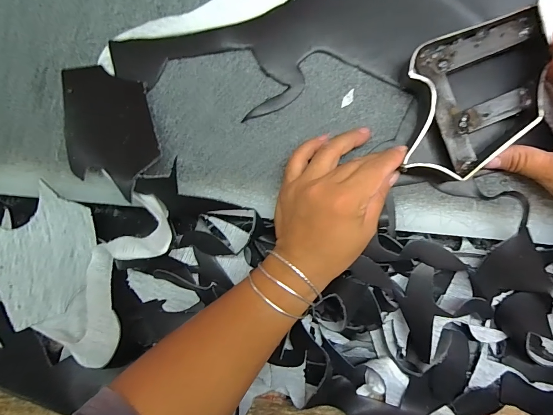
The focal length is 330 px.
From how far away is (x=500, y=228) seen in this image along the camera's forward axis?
29.3 cm

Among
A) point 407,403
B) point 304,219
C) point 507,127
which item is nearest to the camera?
point 304,219

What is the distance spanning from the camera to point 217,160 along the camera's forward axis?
1.045 ft

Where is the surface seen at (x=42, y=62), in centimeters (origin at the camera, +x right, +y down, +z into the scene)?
(-22.0, -13.7, 32.9)

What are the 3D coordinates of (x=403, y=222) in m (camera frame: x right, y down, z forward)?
(0.121, 0.014, 0.301)

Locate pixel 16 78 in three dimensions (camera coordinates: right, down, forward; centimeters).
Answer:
(-24.4, -12.1, 33.0)

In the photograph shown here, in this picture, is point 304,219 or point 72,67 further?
point 72,67

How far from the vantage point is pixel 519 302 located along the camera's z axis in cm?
31.0

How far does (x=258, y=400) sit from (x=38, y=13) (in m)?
0.431

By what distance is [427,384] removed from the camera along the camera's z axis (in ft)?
1.031

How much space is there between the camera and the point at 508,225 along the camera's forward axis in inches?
11.43

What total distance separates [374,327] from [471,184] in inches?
6.70

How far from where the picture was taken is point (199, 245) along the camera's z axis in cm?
33.0

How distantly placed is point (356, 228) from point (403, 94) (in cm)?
13.9

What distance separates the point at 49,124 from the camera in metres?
0.332

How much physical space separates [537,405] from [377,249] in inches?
9.12

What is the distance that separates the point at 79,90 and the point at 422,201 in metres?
0.341

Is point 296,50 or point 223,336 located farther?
point 296,50

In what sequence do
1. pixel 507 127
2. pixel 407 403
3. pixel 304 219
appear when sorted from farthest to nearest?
1. pixel 407 403
2. pixel 507 127
3. pixel 304 219

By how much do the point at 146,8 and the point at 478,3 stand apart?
0.982 feet

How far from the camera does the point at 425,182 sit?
299 mm

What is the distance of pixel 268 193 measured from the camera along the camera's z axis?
315 mm
